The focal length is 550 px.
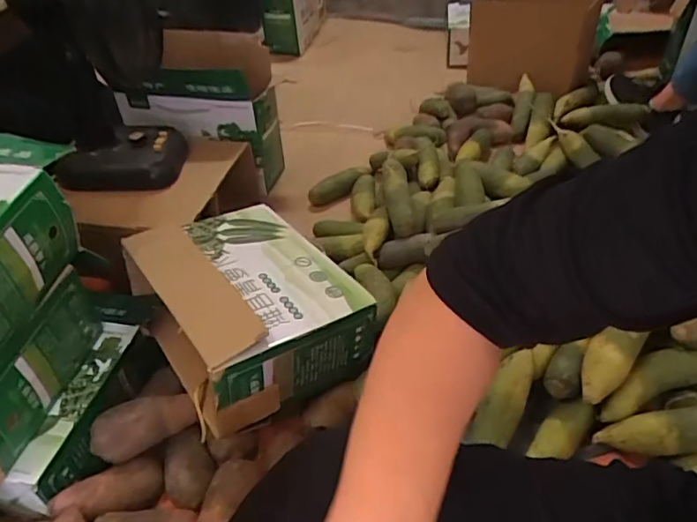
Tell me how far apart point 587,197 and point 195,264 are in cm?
69.8

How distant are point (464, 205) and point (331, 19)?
4.862ft

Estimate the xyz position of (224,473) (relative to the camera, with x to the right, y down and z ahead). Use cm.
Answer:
(-16.9, 29.1, 74.4)

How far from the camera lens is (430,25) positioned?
2.386 metres

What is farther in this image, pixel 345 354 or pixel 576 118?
pixel 576 118

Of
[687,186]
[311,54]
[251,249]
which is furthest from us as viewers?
[311,54]

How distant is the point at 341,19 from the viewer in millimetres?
2285

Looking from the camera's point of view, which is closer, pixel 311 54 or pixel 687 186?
pixel 687 186

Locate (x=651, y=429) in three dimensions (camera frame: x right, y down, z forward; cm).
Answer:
(41.8, 23.3, 75.2)

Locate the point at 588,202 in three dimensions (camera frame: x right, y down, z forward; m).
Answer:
(0.123, -0.030, 0.279)

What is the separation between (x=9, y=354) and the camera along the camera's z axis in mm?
669

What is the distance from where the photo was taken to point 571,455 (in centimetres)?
81.3

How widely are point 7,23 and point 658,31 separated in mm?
1928

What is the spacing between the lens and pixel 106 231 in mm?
1050

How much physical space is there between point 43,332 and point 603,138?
4.384ft

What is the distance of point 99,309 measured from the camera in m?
0.910

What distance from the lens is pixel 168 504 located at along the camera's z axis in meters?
0.781

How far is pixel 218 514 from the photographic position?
0.721 metres

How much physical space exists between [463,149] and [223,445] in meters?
0.941

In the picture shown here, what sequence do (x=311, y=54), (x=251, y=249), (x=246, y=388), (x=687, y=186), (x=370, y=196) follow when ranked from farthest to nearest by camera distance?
1. (x=311, y=54)
2. (x=370, y=196)
3. (x=251, y=249)
4. (x=246, y=388)
5. (x=687, y=186)

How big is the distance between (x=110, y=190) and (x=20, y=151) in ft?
1.327

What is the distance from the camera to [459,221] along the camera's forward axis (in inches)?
39.78

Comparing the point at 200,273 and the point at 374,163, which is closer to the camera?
the point at 200,273
